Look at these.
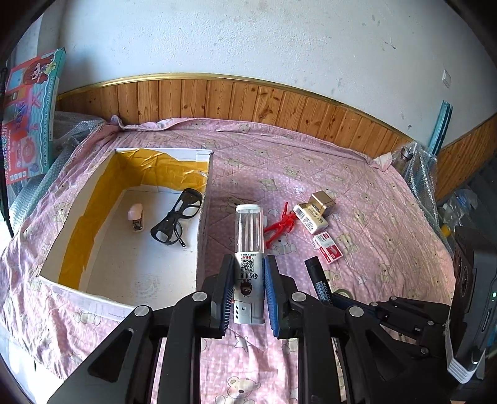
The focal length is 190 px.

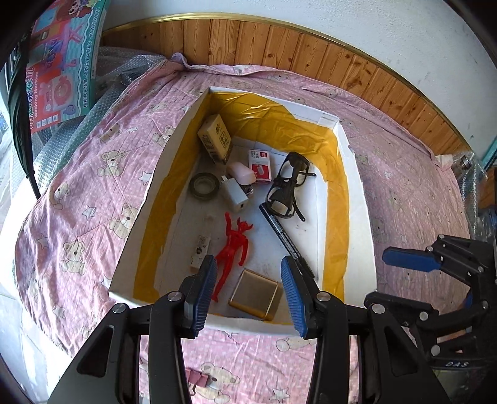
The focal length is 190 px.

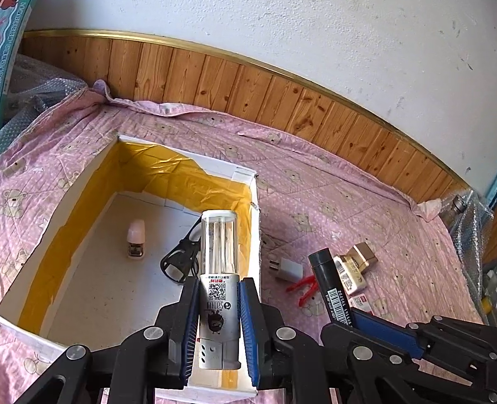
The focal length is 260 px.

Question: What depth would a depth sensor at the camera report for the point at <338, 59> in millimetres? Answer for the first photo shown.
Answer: Approx. 485 mm

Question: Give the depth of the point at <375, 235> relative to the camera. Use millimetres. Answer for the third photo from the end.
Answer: Approx. 444 mm

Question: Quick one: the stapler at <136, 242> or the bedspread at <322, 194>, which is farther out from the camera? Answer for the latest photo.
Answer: The bedspread

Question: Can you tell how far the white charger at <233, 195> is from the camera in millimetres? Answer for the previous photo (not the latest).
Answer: Approx. 271 mm

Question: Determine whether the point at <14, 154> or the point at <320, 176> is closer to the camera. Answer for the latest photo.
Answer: The point at <14, 154>

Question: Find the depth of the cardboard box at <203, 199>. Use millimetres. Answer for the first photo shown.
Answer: Approx. 257 mm

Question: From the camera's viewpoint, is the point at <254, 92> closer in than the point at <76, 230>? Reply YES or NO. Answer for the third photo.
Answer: NO

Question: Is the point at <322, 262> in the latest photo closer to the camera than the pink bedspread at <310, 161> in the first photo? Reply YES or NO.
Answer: YES

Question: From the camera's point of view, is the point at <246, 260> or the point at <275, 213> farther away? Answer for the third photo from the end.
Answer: The point at <275, 213>

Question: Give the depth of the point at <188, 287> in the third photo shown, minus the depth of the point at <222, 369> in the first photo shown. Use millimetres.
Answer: -96 mm

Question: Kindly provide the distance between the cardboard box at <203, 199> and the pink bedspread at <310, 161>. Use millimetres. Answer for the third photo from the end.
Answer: Approx. 516 mm

